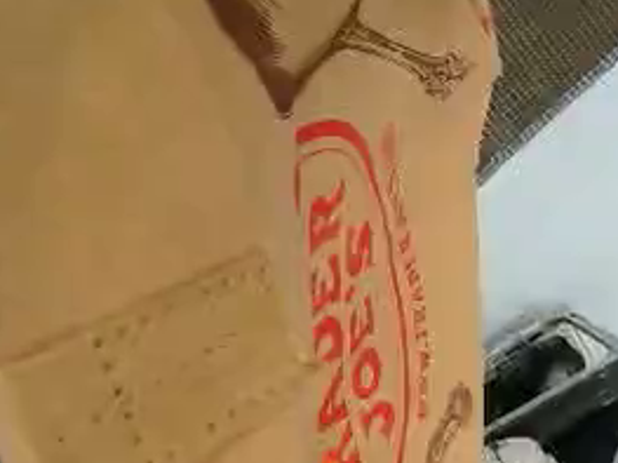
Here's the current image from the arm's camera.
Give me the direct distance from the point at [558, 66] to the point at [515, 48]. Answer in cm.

3.5

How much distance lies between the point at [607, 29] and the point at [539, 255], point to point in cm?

73.1

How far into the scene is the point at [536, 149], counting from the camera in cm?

110.9

